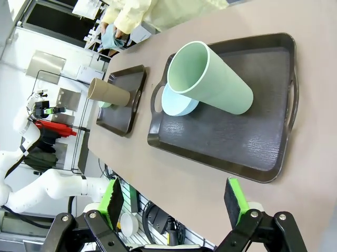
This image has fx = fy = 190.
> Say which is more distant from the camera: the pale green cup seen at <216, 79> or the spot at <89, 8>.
The spot at <89, 8>
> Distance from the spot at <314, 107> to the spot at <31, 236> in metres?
About 5.58 metres
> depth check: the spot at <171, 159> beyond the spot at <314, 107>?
Yes
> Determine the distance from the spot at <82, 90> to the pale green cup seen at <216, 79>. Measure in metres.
About 4.11 metres
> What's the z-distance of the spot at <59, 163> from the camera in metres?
About 3.76 metres
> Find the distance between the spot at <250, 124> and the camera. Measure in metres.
About 0.35 metres
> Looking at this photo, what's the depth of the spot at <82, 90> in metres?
About 3.78 metres
